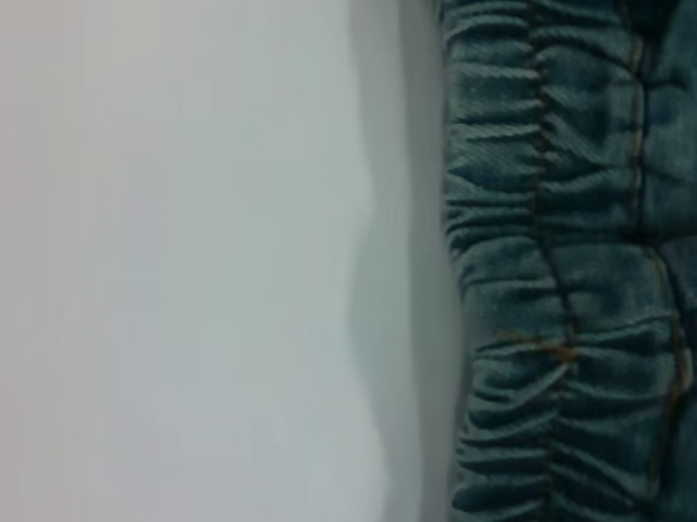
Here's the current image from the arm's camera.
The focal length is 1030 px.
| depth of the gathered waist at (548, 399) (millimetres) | 200 |
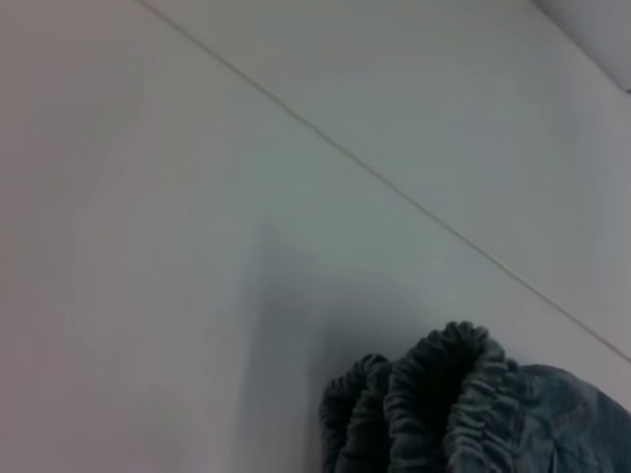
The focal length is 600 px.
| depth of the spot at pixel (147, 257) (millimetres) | 231 |
